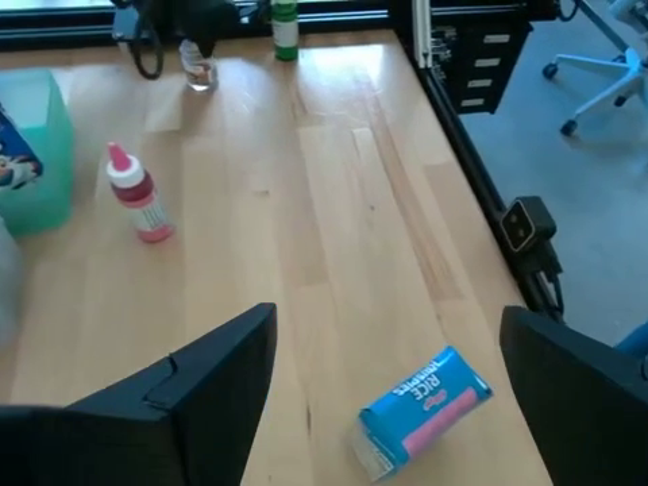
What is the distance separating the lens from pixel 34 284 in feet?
1.410

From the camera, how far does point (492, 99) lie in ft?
2.703

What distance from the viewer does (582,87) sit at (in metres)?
1.960

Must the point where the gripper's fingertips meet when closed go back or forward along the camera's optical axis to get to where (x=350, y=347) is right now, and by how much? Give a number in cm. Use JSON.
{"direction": "forward", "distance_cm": 29.1}

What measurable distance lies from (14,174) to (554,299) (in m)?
0.552

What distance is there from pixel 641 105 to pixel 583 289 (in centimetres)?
112.1

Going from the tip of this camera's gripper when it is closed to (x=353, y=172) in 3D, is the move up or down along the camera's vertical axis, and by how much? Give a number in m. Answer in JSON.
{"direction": "up", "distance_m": 0.104}

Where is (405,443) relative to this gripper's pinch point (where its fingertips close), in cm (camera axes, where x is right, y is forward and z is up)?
(3.0, 13.0, -9.1)

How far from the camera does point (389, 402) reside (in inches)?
9.84

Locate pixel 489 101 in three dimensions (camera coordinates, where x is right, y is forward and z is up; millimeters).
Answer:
(319, 826, 272)

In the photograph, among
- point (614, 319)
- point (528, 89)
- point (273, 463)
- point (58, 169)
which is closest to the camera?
point (273, 463)

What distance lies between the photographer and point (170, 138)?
546 millimetres

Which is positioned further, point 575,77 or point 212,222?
point 575,77

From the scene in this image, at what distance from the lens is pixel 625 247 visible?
57.41 inches

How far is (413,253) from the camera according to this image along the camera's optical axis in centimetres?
45.9

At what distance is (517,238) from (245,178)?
30.7cm

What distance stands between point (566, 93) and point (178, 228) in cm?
203.2

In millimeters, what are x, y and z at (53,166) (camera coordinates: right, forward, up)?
(-275, 457, 78)

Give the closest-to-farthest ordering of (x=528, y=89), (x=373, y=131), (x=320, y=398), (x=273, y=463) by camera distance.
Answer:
(x=273, y=463) → (x=320, y=398) → (x=373, y=131) → (x=528, y=89)

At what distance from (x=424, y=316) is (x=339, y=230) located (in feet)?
0.424

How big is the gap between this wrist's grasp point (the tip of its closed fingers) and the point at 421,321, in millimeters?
321

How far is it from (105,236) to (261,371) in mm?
426

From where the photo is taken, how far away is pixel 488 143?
68.03 inches

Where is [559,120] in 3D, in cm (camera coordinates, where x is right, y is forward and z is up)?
(101.3, 182.1, 52.5)

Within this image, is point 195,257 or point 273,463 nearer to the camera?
point 273,463

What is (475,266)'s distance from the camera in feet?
1.483

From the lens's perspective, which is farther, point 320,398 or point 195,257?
point 195,257
